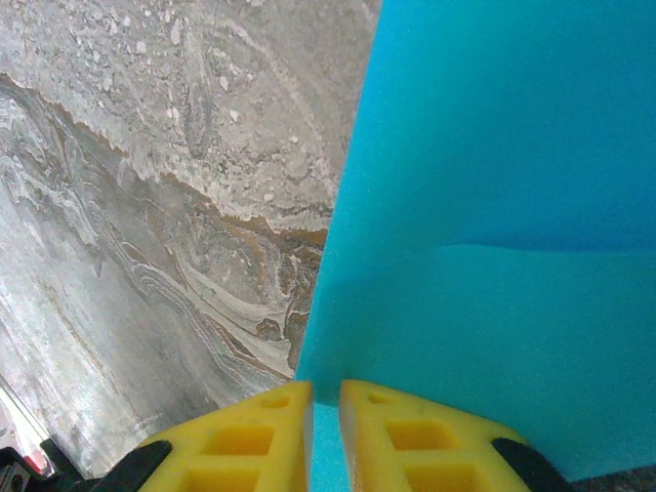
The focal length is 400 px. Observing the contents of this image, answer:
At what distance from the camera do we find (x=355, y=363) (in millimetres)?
87

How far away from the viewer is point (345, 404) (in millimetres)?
85

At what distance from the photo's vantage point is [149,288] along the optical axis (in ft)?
0.463

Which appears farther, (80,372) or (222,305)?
(80,372)

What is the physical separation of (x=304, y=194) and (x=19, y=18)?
13.3cm

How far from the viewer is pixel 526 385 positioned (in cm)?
6.5

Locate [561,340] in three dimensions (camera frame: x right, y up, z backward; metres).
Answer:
(0.036, -0.015, -0.061)

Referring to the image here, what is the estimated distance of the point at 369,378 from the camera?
0.085 m

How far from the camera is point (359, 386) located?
3.31 inches

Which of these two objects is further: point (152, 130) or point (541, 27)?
point (152, 130)

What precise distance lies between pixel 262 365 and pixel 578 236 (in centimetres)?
8.5

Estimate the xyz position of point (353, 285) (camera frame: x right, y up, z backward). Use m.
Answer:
(0.005, -0.008, -0.082)

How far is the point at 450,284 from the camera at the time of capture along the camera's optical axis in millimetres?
70

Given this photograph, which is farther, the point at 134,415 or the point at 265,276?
the point at 134,415

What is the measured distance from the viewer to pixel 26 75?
0.147 meters

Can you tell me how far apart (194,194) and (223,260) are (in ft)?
0.063

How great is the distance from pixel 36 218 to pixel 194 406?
5.04 inches

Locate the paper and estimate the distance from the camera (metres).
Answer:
[492,205], 0.061 metres
